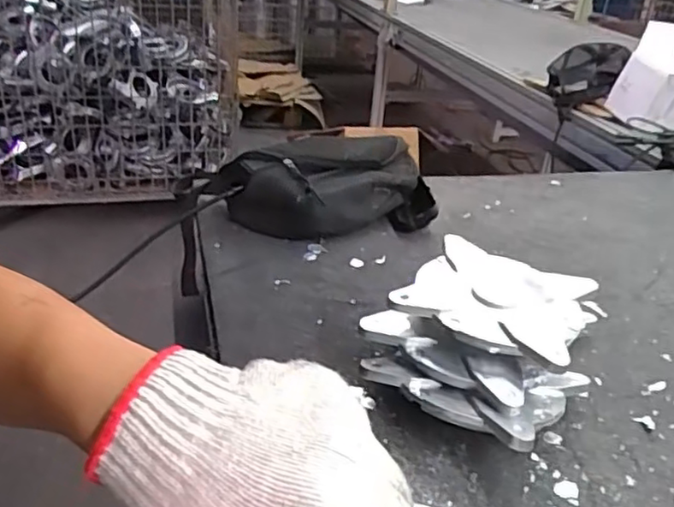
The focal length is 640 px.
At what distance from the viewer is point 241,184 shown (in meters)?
0.74

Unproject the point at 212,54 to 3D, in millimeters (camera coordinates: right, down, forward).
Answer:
(-429, -685, 2194)

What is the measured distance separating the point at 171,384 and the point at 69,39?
1.91 meters

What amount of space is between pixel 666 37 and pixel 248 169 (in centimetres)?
89.1

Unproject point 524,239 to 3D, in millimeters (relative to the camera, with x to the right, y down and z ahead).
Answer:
(235, -18, 797)

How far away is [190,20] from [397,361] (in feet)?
6.38

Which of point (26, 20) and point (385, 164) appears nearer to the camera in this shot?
point (385, 164)

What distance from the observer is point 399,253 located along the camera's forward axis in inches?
28.89

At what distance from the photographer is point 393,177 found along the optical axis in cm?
80.5

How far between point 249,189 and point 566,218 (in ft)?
1.37

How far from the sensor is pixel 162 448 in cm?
25.0

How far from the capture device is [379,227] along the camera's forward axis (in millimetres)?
770

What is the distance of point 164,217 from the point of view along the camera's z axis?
6.988 feet

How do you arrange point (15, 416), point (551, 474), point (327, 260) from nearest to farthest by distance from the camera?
1. point (15, 416)
2. point (551, 474)
3. point (327, 260)

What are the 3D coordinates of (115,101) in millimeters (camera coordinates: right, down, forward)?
(-685, -470, 1974)

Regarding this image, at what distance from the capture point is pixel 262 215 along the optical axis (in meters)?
0.74

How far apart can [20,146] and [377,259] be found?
5.317 ft

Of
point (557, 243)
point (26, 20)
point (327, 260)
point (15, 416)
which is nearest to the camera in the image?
point (15, 416)

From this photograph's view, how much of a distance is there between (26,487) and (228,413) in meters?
1.16

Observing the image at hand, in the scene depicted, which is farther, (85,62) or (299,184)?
(85,62)

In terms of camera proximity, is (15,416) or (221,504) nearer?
(221,504)

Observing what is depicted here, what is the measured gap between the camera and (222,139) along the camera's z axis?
2.13m

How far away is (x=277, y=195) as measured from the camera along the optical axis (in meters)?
0.73
